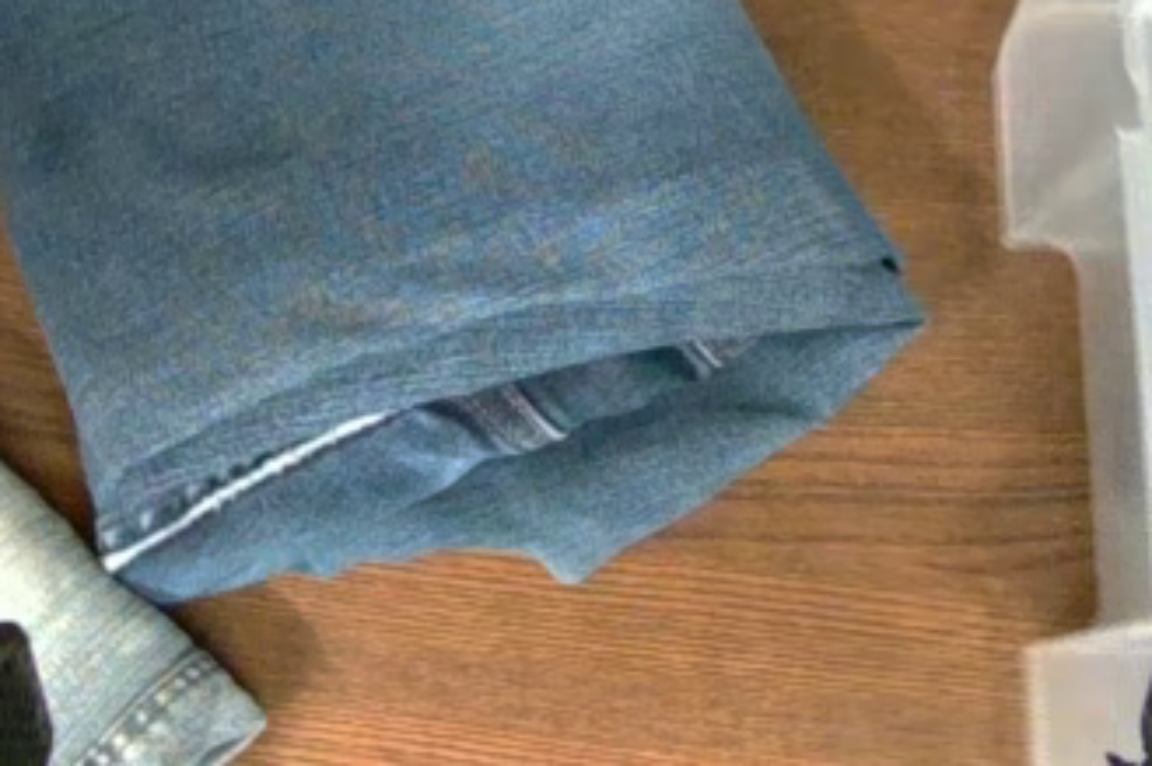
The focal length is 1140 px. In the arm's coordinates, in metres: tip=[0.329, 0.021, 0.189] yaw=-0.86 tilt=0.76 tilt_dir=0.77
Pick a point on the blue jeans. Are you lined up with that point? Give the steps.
Blue jeans: pixel (456, 260)
Going straight down, the gripper lands at: (642, 647)
Gap right in the picture ≈ -0.039 m
Gap up in the picture ≈ 0.081 m
Picture right, in the arm's axes = (cos(yaw), sin(yaw)) = (cos(-0.86), sin(-0.86)) = (0.652, -0.758)
Picture up, in the arm's axes = (-sin(yaw), cos(yaw)) = (0.758, 0.652)
Move = gap right · picture right + gap up · picture up = -0.039 · (0.652, -0.758) + 0.081 · (0.758, 0.652) = (0.036, 0.082) m
Target = tip + move = (0.329, 0.021) + (0.036, 0.082) = (0.365, 0.103) m
Distance to move = √(0.036² + 0.082²) = 0.090 m
Lined up (within 0.02 m)? 0.090 ≥ 0.02, so no
